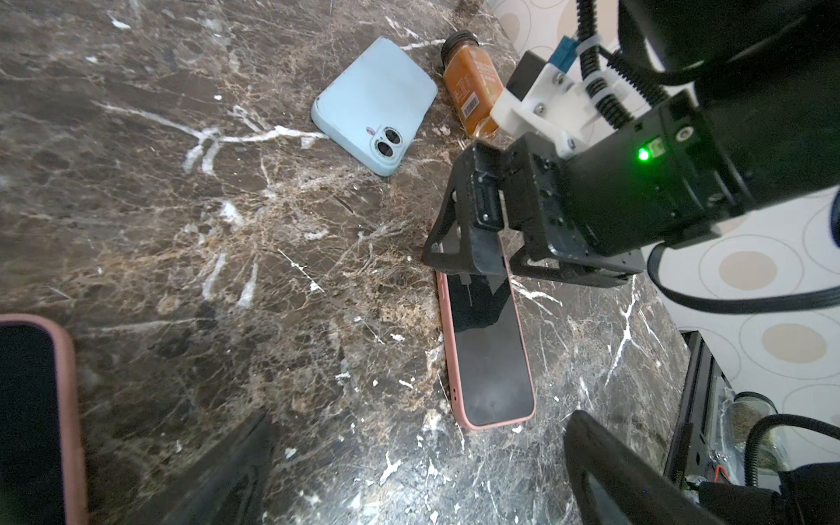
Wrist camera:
<question>How far ahead of your fingertips is the orange bottle seen at (x=470, y=91), counting only the way the gripper faces?
(A) 51.8 centimetres (B) 29.1 centimetres</question>
<answer>B</answer>
<question>How far ahead of your fingertips is the pale blue phone seen at (x=372, y=104), counting only the way the gripper faces?
(A) 21.4 centimetres (B) 12.9 centimetres (C) 7.8 centimetres (D) 35.4 centimetres</question>
<answer>A</answer>
<question>The orange bottle seen at (x=470, y=91) is on the left or the right of the end effector?
(A) right (B) left</question>
<answer>A</answer>
<question>Please tell me if, in the camera image, the end effector must shift up or down to be aimed at the pale blue phone seen at (x=372, y=104).
(A) up (B) down</question>
<answer>A</answer>
<question>what's the side-to-side gap from the fingers to the pale blue phone seen at (x=372, y=104)
(A) 3.3 centimetres right (B) 3.3 centimetres left</question>
<answer>B</answer>
<question>In the gripper's frame of reference, is the orange bottle seen at (x=470, y=91) up or down from the jaws' axis, and how much?
(A) 10.0 centimetres up (B) 10.0 centimetres down</question>
<answer>A</answer>
